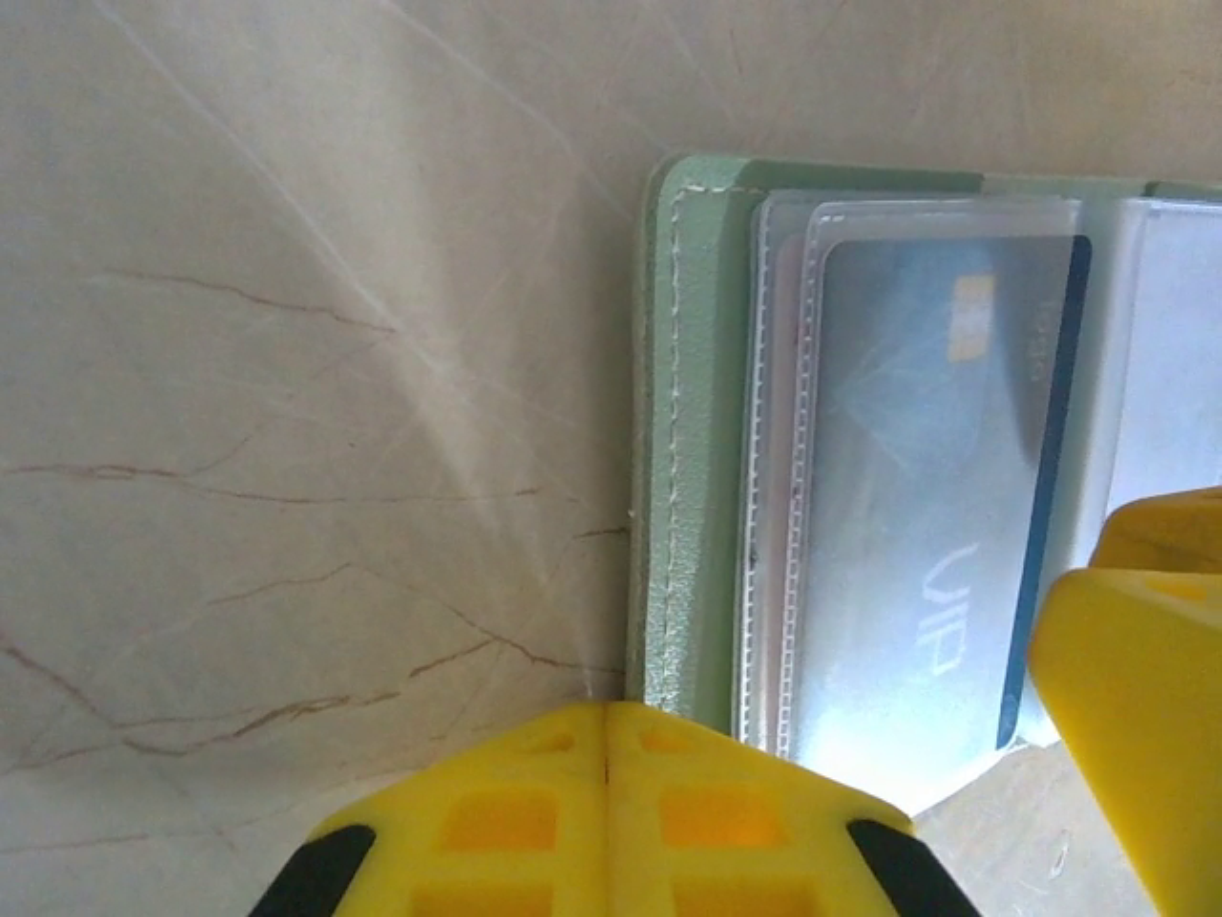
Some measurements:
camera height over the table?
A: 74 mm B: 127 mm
A
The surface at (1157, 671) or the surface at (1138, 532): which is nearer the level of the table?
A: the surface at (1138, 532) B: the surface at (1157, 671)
A
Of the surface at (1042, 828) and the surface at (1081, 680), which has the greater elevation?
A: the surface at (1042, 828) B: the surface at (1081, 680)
B
